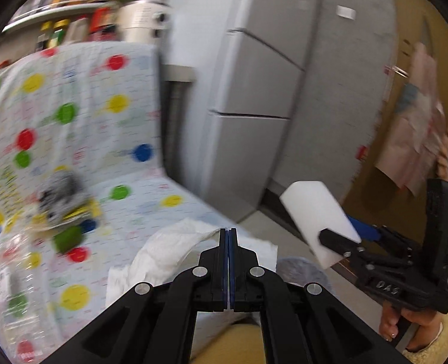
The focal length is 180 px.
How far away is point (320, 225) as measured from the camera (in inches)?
6.79

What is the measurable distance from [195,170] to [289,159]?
61.1 centimetres

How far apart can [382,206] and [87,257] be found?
3.575 feet

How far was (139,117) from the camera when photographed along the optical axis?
1.232 ft

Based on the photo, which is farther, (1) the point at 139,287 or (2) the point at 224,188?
(2) the point at 224,188

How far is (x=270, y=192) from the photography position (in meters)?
1.169

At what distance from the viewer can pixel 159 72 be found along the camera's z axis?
37.5 centimetres

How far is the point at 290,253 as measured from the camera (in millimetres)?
916

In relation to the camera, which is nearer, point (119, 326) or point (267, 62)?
point (119, 326)

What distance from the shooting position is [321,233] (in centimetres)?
16.1

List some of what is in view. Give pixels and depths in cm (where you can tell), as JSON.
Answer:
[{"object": "block", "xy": [317, 219], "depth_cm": 17.6}, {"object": "crumpled white tissue", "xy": [166, 255]}, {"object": "clear plastic bottle", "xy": [15, 287]}]

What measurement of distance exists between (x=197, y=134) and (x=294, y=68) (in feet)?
1.752

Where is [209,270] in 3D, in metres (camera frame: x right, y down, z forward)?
(-0.007, 0.043, 0.081)

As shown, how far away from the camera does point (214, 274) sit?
0.257 ft

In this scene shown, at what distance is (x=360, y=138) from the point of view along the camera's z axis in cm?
71.6

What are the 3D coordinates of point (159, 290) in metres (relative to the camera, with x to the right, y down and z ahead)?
(-0.029, 0.048, 0.068)

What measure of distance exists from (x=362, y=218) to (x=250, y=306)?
983mm

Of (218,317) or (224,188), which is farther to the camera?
(224,188)
